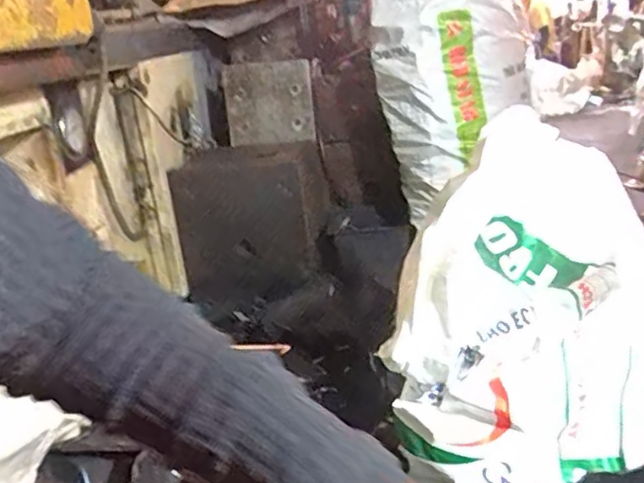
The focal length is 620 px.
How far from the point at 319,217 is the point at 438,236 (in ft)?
3.474

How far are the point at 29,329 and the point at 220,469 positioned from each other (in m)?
0.115

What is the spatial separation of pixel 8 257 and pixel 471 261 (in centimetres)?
67.7

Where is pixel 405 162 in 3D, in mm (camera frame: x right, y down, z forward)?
(222, -209, 1649)

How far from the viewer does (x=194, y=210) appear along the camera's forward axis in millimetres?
1744

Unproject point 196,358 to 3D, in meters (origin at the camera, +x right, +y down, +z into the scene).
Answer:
(-0.066, 0.061, 0.330)

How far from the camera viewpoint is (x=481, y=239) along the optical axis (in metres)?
0.827

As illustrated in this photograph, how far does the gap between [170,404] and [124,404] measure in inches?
1.18

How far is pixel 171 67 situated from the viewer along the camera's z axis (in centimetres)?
193.0

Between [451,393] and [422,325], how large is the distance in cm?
10.1

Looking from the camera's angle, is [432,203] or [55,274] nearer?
[55,274]

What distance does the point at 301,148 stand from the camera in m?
1.831

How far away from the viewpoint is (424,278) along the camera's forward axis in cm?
78.0

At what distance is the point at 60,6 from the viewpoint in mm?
1135

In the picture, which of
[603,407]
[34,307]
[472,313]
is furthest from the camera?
[472,313]

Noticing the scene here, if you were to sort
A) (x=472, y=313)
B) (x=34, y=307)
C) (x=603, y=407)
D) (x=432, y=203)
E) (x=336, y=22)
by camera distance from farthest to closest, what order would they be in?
(x=336, y=22) → (x=432, y=203) → (x=472, y=313) → (x=603, y=407) → (x=34, y=307)

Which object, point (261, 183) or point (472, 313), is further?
point (261, 183)

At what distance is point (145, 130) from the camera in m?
1.615

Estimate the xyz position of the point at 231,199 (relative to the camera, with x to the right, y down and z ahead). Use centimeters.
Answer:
(-25.8, -11.9, 180.3)

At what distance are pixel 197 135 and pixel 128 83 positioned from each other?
0.996ft

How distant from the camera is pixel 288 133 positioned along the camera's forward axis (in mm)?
1838

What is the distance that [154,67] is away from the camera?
191.0cm

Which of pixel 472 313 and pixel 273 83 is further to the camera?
pixel 273 83
